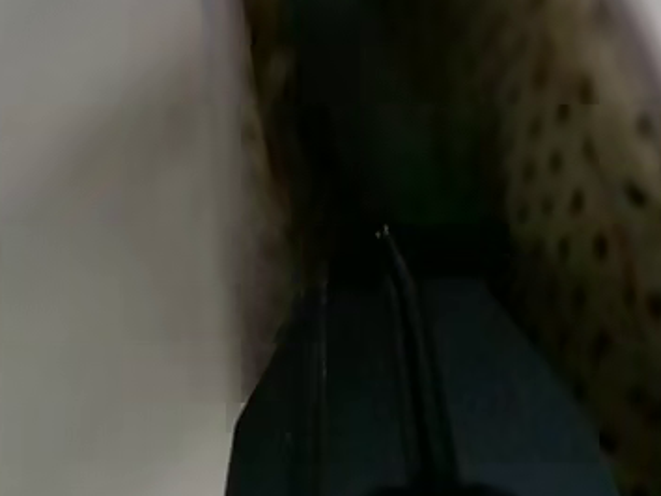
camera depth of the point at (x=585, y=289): 102 millimeters.
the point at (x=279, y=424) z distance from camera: 64 millimeters.
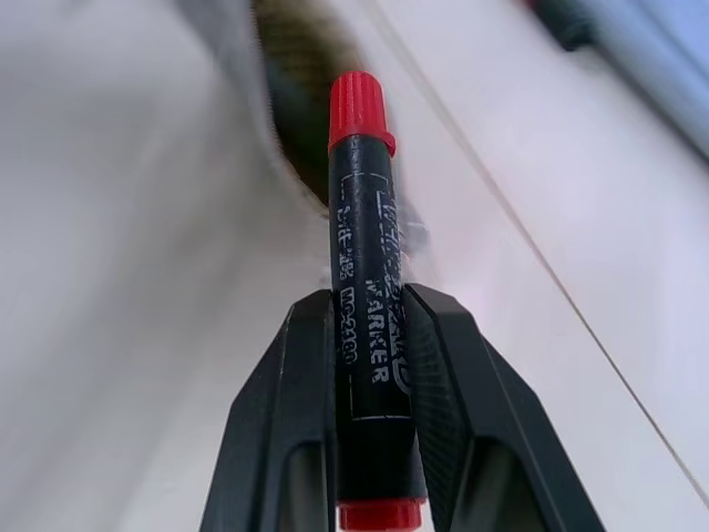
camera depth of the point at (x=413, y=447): 80 millimeters.
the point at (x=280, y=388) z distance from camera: 63 millimeters.
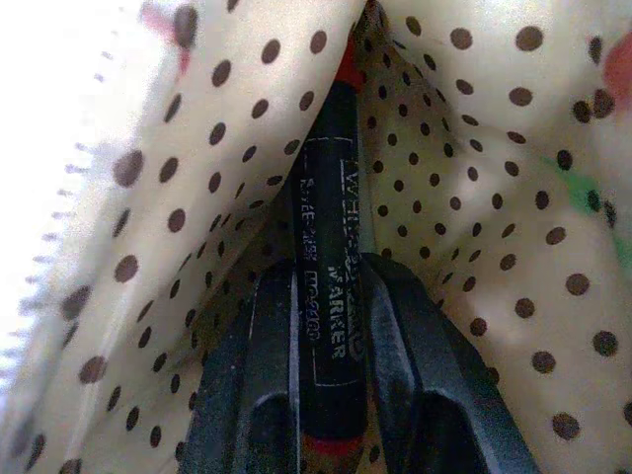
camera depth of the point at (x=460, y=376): 61 millimeters.
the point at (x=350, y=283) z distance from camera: 95 millimeters.
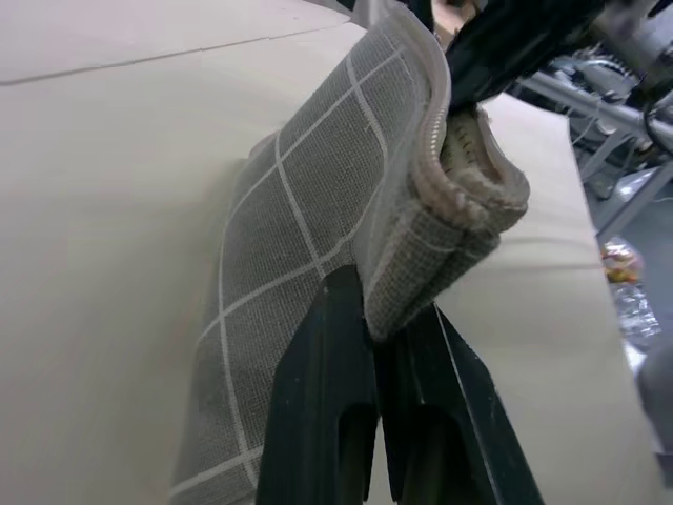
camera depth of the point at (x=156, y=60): 353 millimeters.
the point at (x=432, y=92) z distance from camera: 90 millimeters.
